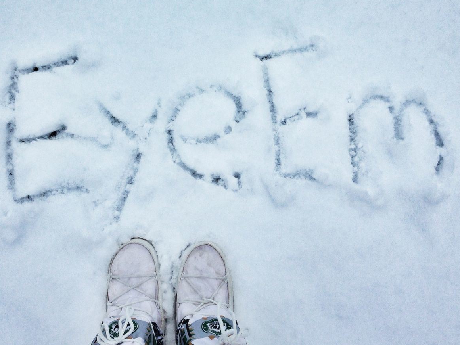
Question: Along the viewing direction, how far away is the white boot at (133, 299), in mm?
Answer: approximately 724 mm

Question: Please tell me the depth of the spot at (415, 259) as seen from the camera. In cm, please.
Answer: approximately 75.8 cm

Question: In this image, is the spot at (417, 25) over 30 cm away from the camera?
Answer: yep

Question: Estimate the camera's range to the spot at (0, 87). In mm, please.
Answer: approximately 749 mm

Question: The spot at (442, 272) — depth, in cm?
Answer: approximately 75.9 cm

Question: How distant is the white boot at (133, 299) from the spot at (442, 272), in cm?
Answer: approximately 60.1 cm

